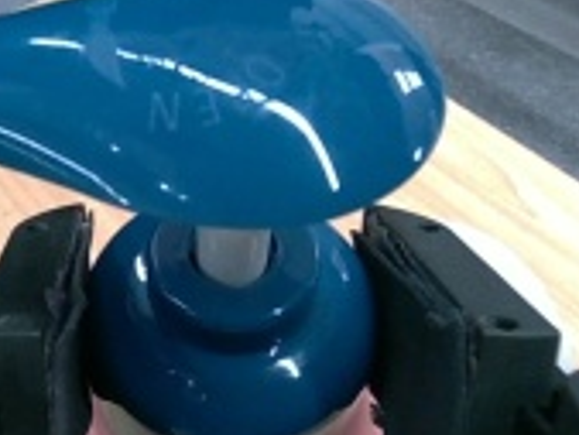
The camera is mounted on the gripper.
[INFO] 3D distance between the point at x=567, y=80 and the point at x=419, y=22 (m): 0.3
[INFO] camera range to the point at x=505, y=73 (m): 1.6
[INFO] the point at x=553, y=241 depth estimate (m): 0.5
